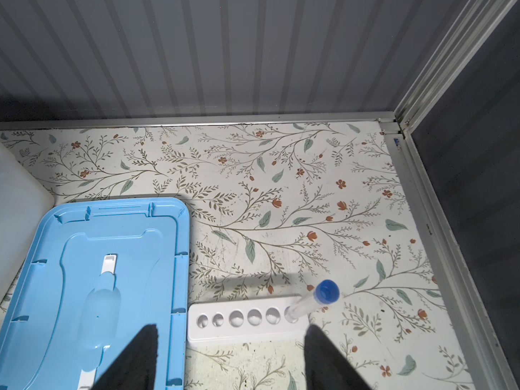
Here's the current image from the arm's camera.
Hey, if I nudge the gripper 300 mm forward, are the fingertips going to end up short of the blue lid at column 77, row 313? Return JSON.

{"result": false}

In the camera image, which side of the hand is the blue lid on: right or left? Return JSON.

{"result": "left"}

